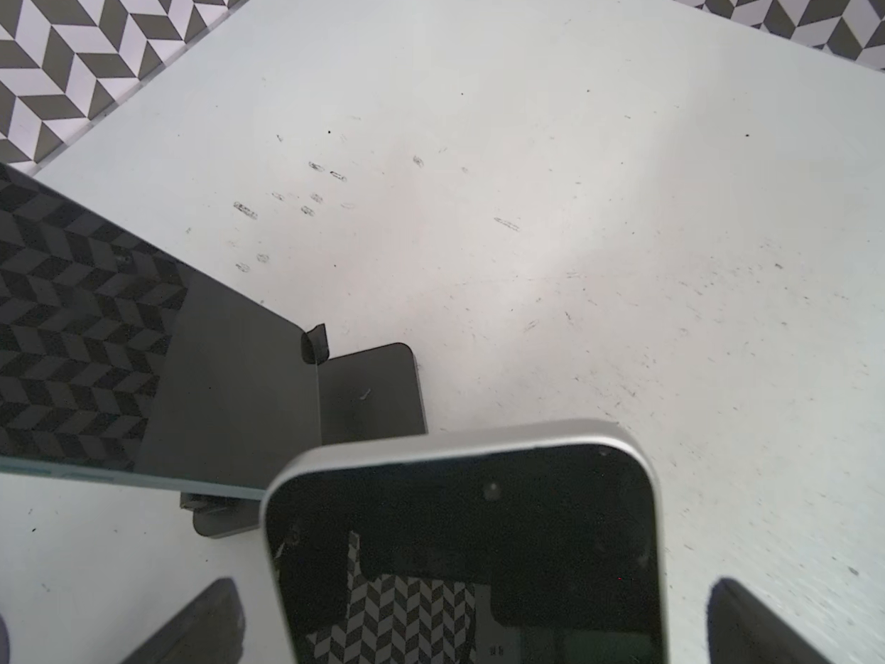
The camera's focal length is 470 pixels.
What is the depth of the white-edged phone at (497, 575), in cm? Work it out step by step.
Actual span ≈ 7.4 cm
Endpoints: (276, 589), (660, 566)
Span in the image = √((660 − 276)² + (589 − 566)²) = 385 px
Depth = focal length × actual span ÷ span in the image = 470 × 7.4 ÷ 385 = 9.0 cm
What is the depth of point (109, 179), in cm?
32.7
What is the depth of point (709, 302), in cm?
25.4
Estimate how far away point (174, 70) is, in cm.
36.9
